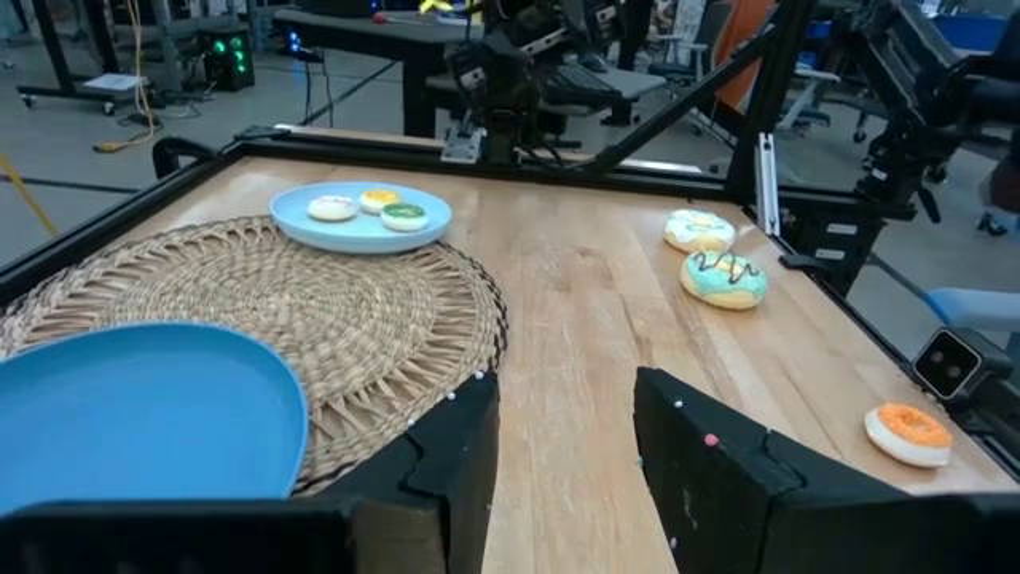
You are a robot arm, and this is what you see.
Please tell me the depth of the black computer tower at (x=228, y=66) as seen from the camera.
3.803 meters
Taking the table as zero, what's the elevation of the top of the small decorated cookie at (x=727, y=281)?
0.032 meters
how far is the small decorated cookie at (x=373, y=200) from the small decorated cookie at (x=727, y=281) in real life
0.375 meters
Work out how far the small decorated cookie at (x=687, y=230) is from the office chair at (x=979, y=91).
0.409 meters
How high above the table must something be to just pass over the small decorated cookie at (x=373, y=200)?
0.024 meters
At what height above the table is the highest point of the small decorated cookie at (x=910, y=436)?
0.024 meters
